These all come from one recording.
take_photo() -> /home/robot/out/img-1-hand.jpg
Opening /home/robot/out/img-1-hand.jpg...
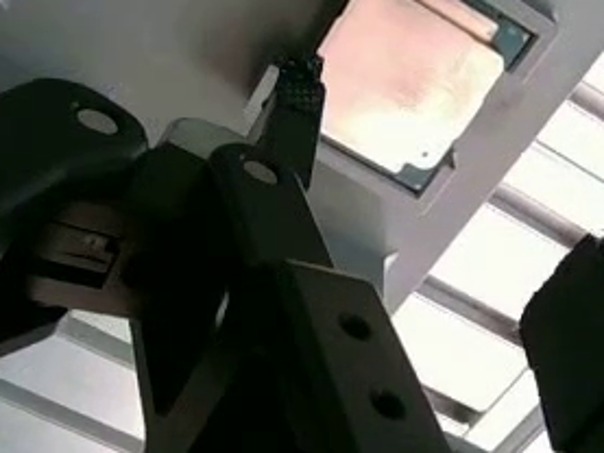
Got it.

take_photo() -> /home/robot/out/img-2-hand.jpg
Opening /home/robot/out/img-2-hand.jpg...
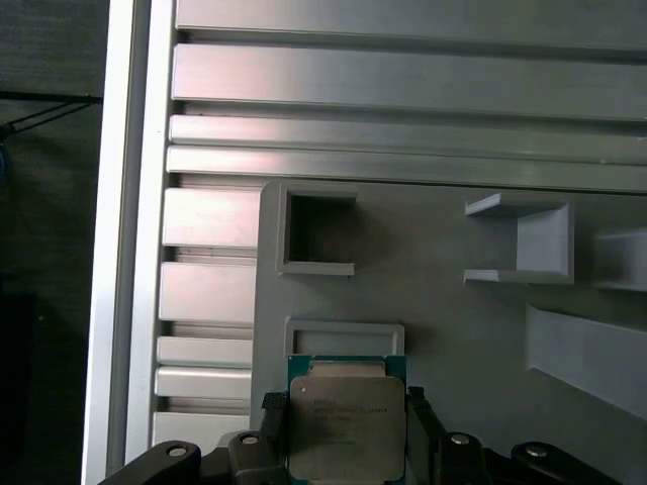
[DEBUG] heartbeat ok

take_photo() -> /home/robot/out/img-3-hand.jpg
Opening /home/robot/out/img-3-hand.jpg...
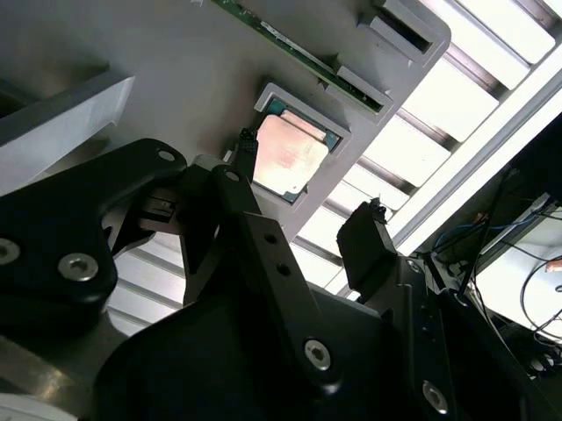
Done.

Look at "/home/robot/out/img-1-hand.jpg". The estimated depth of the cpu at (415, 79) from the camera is 22.0 centimeters.
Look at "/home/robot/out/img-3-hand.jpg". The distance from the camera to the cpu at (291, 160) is 20.9 centimeters.
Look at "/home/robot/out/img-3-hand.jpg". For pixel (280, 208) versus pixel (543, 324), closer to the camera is pixel (280, 208).
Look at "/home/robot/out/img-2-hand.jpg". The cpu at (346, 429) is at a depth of 14.4 centimeters.
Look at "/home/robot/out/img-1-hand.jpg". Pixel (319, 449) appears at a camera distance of 7.7 centimeters.
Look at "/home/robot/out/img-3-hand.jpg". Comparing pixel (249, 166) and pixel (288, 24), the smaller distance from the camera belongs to pixel (249, 166).
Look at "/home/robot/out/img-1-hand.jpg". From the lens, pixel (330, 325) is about 8.7 centimeters away.
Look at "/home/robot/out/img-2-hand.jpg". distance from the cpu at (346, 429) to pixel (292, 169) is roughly 13.1 centimeters
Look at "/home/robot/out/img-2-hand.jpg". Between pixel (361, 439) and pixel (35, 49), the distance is 138.8 centimeters.
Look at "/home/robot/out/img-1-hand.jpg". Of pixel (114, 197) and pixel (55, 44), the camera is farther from pixel (55, 44).
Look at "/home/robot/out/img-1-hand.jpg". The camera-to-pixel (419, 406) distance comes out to 8.1 centimeters.
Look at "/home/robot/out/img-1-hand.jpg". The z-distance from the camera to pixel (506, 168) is 24.6 centimeters.
